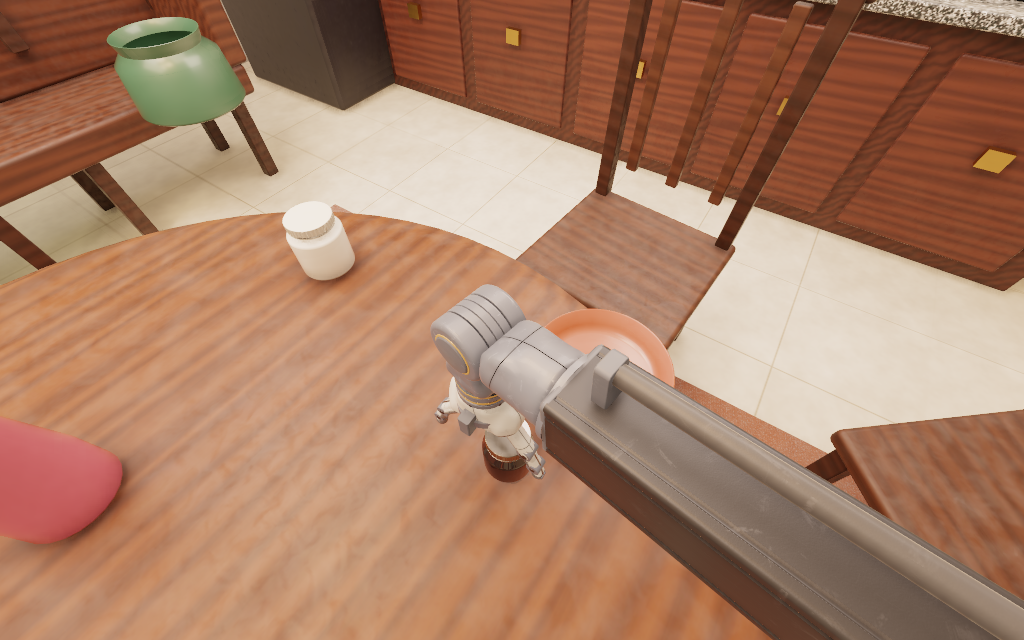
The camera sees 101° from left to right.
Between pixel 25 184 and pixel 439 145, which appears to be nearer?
pixel 25 184

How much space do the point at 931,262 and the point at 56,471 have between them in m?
2.866

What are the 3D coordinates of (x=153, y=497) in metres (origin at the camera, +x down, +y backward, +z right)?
(0.243, -0.577, -0.491)

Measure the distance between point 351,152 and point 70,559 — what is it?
2.416 m

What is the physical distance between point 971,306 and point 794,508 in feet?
7.874

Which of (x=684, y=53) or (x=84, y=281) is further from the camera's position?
(x=684, y=53)

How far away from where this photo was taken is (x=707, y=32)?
1.796m

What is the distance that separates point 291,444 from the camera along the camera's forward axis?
24.45 inches

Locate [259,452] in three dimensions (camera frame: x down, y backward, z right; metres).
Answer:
(0.193, -0.614, -0.368)

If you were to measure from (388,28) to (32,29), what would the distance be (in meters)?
1.689

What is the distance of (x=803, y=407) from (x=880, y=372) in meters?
0.381

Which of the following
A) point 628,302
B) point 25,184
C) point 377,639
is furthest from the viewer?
point 25,184

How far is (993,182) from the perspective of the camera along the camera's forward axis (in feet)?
5.274

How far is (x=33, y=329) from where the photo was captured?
2.459 feet

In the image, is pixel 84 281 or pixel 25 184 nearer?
pixel 84 281

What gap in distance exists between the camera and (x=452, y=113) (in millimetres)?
2803

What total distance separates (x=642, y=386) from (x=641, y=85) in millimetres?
2279

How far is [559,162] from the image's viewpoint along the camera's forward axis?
2.454 m

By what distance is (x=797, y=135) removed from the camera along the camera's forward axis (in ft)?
6.109

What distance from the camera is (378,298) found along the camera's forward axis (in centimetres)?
79.1

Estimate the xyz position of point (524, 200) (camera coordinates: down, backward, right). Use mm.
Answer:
(-636, -2240, 66)

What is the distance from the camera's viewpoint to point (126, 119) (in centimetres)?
172.6

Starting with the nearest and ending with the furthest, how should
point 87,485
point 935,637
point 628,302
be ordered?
point 935,637 < point 87,485 < point 628,302
